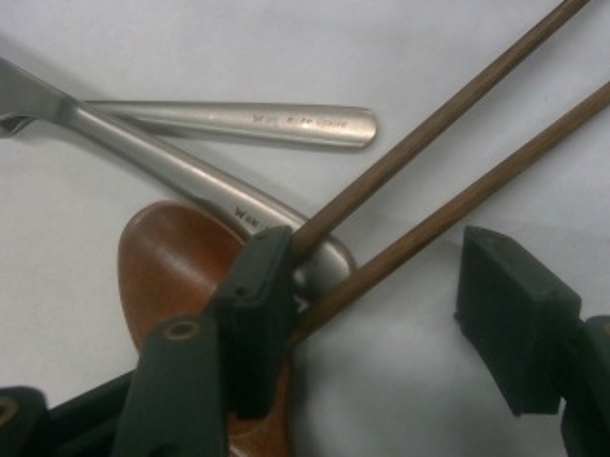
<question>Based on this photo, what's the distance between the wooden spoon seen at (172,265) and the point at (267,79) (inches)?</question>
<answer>2.7in</answer>
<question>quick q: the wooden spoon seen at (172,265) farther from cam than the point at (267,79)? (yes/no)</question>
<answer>No</answer>
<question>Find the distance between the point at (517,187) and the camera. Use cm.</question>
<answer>10.7cm</answer>
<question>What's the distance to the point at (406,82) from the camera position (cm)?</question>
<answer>12.3cm</answer>
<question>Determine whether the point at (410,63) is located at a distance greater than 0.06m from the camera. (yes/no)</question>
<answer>Yes</answer>
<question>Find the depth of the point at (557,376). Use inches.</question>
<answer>2.5in</answer>
